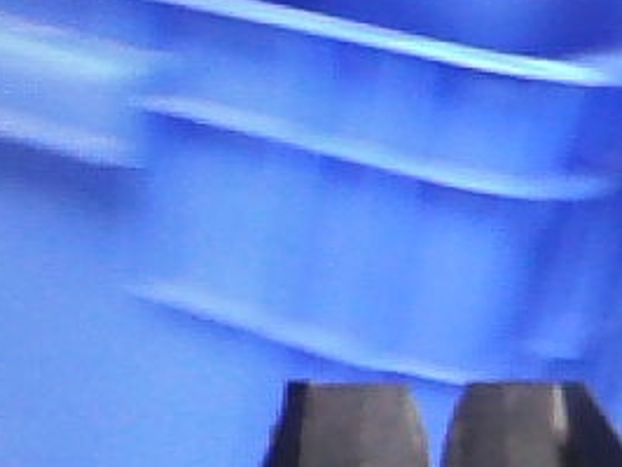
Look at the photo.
(1) As seen in the photo, which lies farther from the camera: the surface at (401, 295) or the surface at (592, 29)?
Solution: the surface at (592, 29)
